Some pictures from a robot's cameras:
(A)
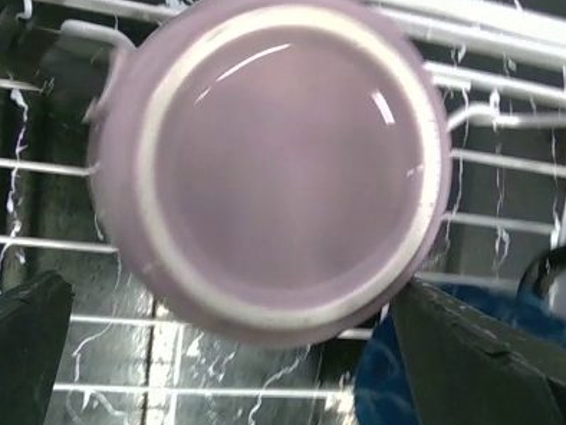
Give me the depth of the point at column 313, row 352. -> 27.5 cm
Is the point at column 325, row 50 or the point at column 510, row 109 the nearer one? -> the point at column 325, row 50
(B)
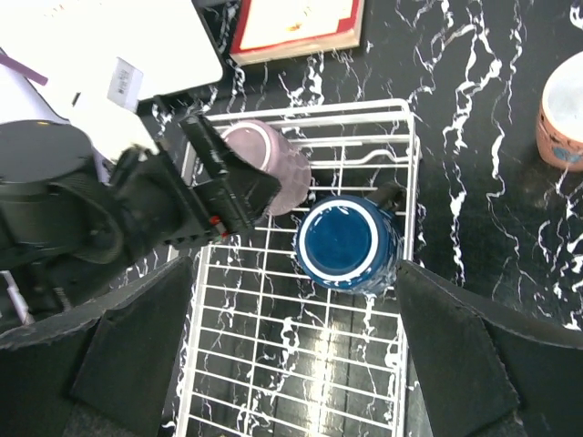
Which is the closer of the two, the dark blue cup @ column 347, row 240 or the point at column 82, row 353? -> the point at column 82, row 353
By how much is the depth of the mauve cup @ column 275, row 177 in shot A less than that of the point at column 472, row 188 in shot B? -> 26.6 cm
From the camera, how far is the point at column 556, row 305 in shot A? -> 31.6 cm
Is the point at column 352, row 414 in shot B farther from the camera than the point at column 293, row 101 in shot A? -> yep
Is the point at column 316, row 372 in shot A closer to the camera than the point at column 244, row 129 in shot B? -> yep
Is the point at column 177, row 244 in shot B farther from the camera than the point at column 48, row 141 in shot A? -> yep
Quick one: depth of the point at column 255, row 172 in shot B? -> 31.8 cm
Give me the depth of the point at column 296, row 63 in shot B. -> 52.1 cm
